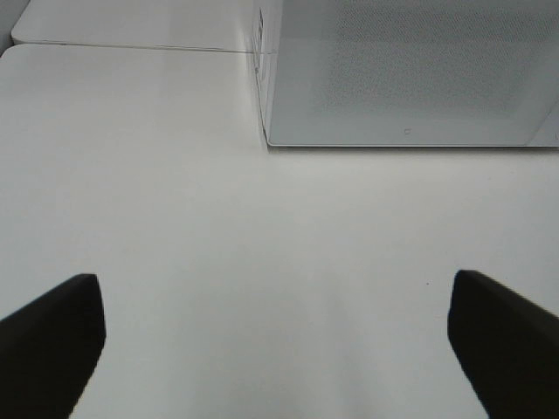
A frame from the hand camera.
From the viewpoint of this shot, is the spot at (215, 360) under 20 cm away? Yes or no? no
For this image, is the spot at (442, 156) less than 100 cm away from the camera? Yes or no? yes
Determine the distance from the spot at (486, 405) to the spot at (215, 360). Somewhere around 24.7 cm.
